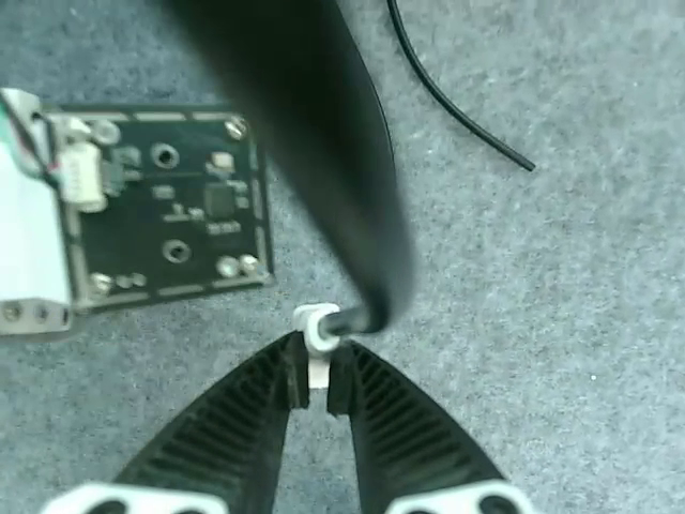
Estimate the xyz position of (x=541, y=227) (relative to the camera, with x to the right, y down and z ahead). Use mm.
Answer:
(74, -12, 193)

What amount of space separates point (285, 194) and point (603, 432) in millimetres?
173

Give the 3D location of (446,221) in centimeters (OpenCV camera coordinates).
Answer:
(3.7, -1.5, 19.4)

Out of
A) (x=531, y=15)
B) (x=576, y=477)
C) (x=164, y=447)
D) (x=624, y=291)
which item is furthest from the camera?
(x=576, y=477)

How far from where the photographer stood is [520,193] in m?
0.19

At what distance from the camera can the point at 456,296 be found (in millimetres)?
201

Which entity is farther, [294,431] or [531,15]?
[294,431]

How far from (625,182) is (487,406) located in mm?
109

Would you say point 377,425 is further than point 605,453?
No

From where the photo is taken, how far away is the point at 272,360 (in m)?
0.12

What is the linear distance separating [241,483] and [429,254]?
133 mm

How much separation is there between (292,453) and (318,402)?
1.16 inches

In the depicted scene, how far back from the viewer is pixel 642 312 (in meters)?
0.20

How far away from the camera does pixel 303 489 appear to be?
0.23 m

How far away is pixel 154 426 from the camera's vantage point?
22.3cm

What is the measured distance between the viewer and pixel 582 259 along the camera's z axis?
0.642 feet

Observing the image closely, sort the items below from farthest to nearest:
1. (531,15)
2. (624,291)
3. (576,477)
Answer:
(576,477)
(624,291)
(531,15)

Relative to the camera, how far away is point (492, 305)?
202mm

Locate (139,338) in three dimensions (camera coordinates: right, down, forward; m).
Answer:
(-0.094, 0.036, 0.213)

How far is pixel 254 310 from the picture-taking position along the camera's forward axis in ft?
0.68

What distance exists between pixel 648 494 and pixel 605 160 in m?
0.15

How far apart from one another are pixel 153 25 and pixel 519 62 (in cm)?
13.7

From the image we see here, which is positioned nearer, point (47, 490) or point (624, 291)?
point (624, 291)
